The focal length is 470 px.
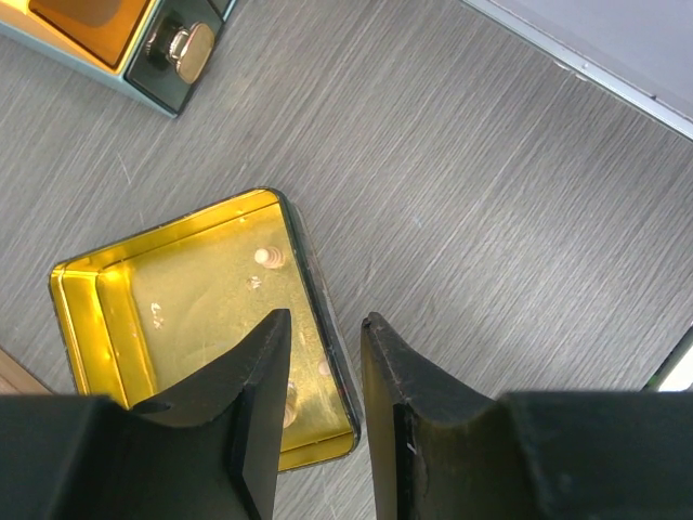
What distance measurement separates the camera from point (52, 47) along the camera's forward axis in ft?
0.93

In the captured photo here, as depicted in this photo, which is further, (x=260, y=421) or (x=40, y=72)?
(x=40, y=72)

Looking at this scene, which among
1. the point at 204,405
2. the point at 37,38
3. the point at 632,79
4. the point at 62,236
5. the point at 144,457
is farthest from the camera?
the point at 62,236

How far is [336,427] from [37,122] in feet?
1.10

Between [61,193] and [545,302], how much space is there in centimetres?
37.0

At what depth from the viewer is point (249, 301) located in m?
0.33

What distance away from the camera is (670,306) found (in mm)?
300

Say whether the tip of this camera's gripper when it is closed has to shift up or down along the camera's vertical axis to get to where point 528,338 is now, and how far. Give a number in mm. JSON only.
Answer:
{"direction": "down", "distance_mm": 32}

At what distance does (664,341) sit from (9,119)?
20.18 inches

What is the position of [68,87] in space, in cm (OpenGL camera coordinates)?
(-22.3, 13.9, -36.8)

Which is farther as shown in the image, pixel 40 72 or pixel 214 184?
pixel 40 72

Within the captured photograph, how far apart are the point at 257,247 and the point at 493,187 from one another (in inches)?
6.63

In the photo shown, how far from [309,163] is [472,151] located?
114mm

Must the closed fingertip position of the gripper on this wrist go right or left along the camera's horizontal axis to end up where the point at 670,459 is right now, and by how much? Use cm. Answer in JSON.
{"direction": "right", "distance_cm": 2.9}

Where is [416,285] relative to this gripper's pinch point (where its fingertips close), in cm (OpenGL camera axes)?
(5.5, 0.2, -17.3)

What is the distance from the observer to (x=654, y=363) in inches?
11.79

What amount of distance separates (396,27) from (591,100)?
14.1 cm

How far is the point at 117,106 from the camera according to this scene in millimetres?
361

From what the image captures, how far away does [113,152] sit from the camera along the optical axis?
0.36 meters

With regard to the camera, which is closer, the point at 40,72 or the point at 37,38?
the point at 37,38

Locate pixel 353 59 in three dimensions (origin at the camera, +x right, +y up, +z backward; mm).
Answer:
(5, 144, -337)

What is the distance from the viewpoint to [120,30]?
10.50 inches

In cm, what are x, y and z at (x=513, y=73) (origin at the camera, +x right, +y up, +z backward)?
(11.3, 12.7, -32.1)

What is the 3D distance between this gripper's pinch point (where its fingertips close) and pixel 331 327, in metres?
0.16

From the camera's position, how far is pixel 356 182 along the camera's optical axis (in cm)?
33.2

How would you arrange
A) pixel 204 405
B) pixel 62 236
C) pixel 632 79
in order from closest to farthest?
pixel 204 405
pixel 632 79
pixel 62 236

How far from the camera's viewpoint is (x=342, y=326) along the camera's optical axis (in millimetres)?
327
